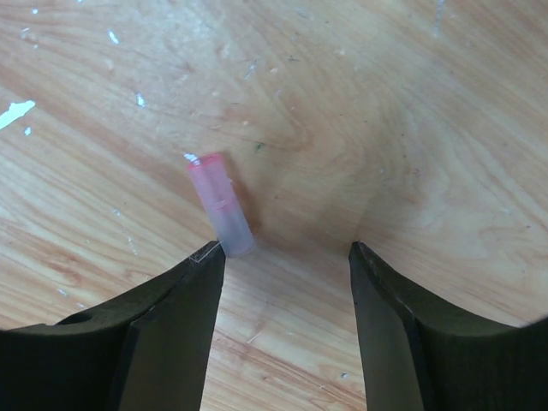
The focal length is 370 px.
- What is the depth value of the translucent pinkish pen cap at pixel (208, 175), in cm? Number only.
= 13.9
- The translucent pinkish pen cap at pixel (208, 175) is on the left or the right of the end effector?
= left
